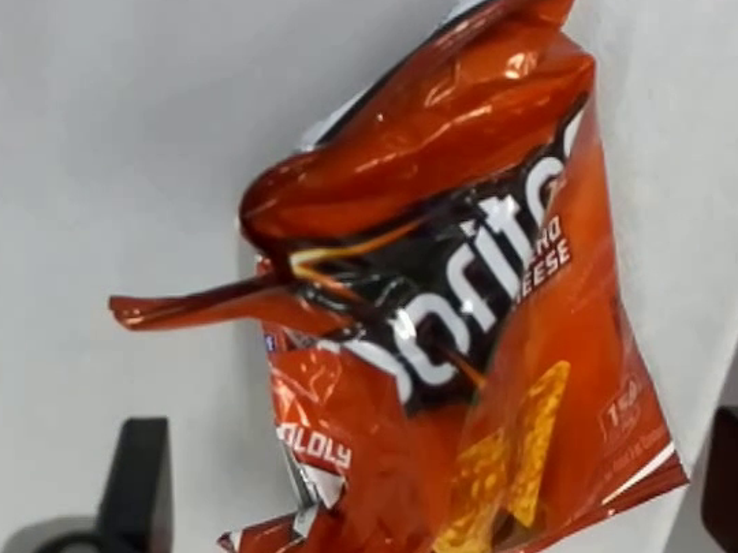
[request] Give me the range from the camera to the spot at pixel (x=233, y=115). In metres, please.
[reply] 0.237 m.
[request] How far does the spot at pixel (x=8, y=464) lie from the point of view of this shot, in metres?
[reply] 0.257 m.
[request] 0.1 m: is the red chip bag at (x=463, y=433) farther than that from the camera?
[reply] Yes.
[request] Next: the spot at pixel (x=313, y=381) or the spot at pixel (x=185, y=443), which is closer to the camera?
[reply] The spot at pixel (x=313, y=381).
